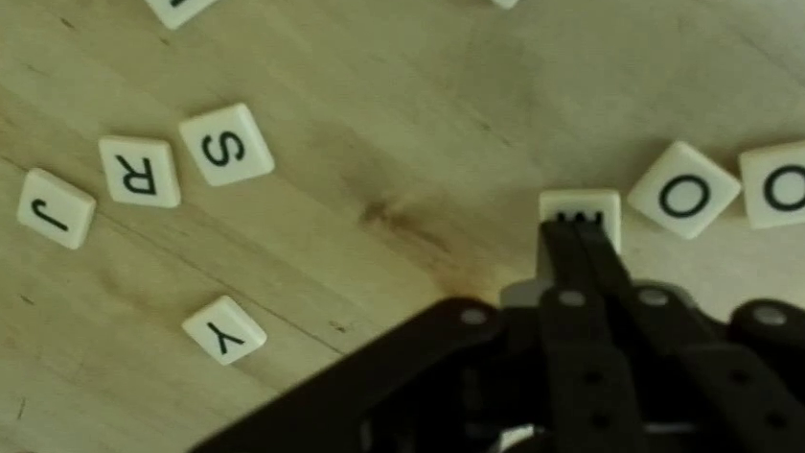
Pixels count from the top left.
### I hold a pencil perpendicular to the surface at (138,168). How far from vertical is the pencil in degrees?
around 0°

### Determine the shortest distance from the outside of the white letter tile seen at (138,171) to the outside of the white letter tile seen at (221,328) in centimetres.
around 3.2 centimetres

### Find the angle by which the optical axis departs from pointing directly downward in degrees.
around 34°

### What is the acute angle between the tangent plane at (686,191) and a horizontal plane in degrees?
around 2°

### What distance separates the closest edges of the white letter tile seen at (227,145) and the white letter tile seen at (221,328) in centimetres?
around 4.0 centimetres

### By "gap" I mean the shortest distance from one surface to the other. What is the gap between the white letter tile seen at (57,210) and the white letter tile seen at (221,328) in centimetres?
around 3.6 centimetres

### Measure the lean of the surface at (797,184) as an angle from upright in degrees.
around 87°

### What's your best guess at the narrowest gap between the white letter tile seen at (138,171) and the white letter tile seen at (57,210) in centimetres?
around 0.9 centimetres

